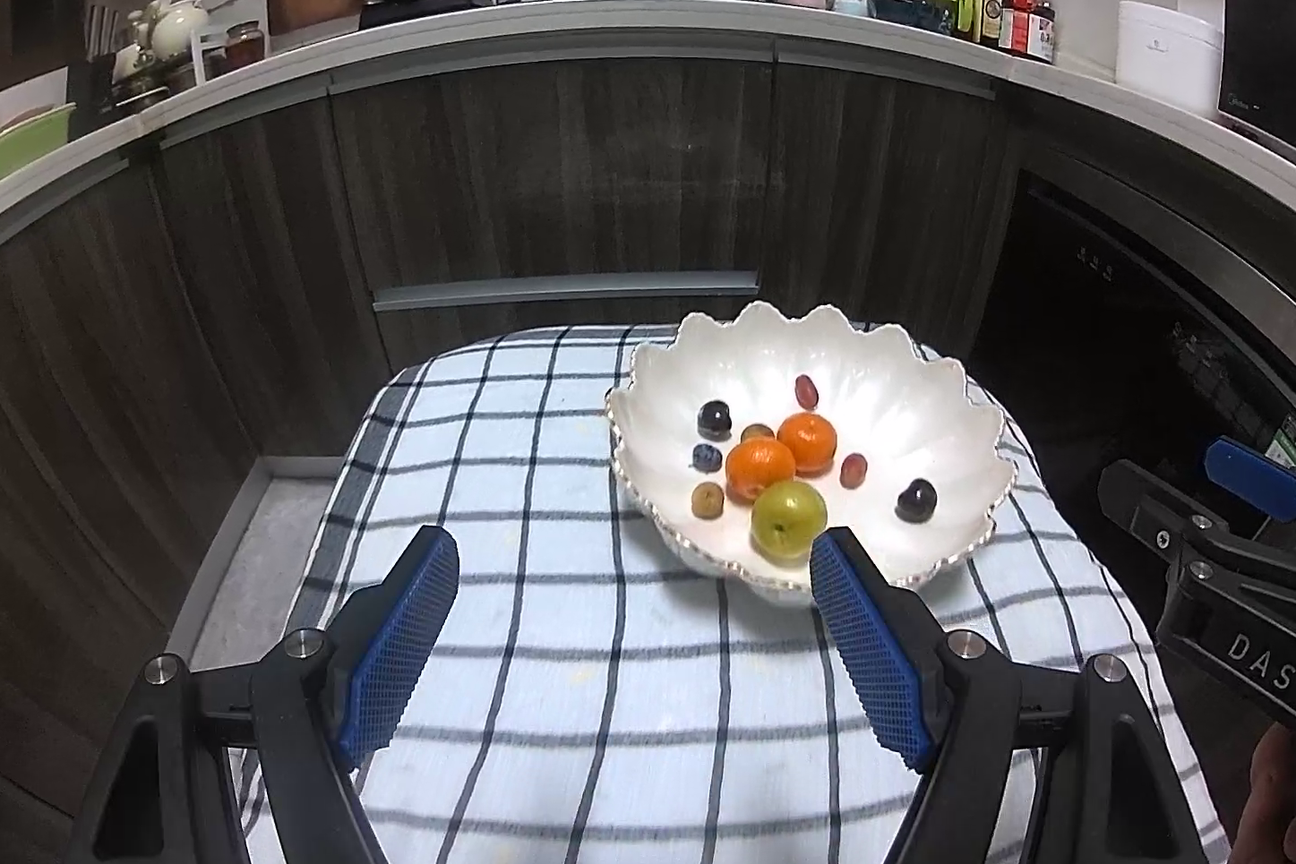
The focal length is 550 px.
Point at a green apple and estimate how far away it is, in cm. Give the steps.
Pixel: (786, 517)
Edge pixels: (764, 554), (809, 484)
Size in the image = √((809 - 764)² + (554 - 484)²) = 83 px
Actual size ≈ 5.1 cm
Distance from the camera = focal length · actual size / size in the image = 550 · 5.1 / 83 = 33.8 cm
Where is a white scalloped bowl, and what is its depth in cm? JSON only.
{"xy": [896, 407], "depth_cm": 41.8}
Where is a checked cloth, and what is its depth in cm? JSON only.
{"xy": [628, 748], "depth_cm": 24.0}
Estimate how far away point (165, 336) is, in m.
0.669
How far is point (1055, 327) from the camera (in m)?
0.609
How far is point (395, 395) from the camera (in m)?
0.474
